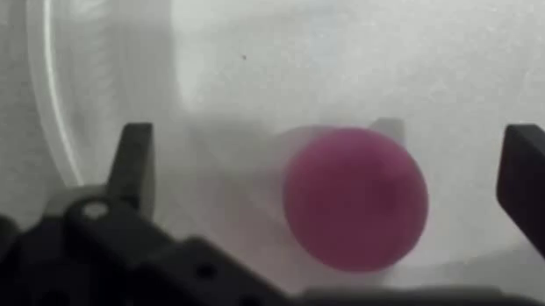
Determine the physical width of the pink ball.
44 millimetres
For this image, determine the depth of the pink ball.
190 millimetres
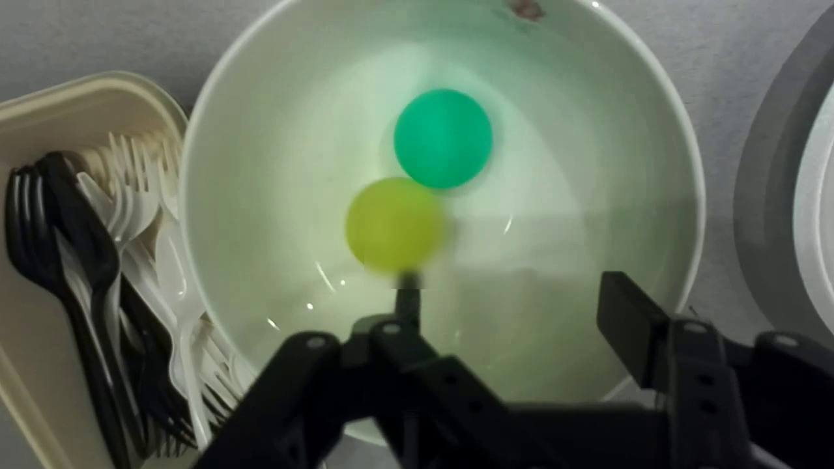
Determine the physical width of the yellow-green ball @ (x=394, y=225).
46 millimetres
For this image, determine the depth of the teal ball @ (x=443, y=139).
208 millimetres
